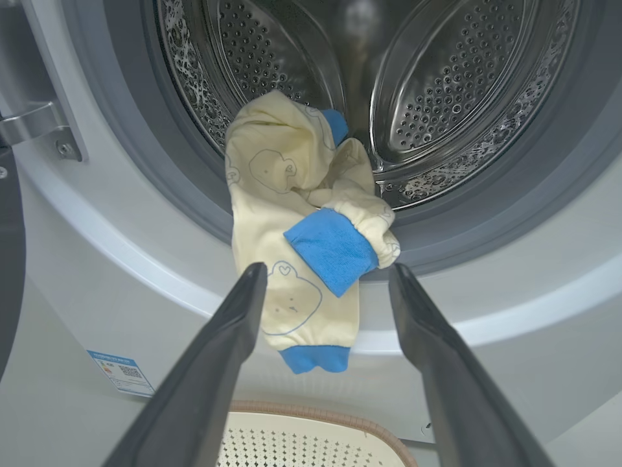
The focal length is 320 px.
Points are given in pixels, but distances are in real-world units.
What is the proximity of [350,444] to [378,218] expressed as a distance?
24.8 centimetres

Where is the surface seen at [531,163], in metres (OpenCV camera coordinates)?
(0.139, -0.044, 0.191)

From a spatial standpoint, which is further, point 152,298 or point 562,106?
point 152,298

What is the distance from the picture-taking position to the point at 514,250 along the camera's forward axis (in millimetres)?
216

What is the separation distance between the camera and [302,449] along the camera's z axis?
1.152ft

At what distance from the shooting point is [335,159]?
0.998 feet

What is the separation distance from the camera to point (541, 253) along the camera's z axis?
0.697ft

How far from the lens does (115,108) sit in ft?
0.64

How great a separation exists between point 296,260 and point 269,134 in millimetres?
126

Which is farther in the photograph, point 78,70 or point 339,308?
point 339,308

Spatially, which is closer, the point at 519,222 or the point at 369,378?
the point at 519,222

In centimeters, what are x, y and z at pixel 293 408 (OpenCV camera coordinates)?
(-1.8, 17.5, 32.2)

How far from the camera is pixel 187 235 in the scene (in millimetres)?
254

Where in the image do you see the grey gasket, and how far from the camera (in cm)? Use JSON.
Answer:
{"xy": [172, 188], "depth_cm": 22.7}

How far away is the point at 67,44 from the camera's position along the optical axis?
0.579 feet

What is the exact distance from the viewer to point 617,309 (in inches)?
8.18

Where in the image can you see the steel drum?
[464,97]

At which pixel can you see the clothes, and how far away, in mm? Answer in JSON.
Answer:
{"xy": [295, 214], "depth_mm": 241}

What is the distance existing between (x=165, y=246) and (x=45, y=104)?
0.12 metres

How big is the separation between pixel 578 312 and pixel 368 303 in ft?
0.50
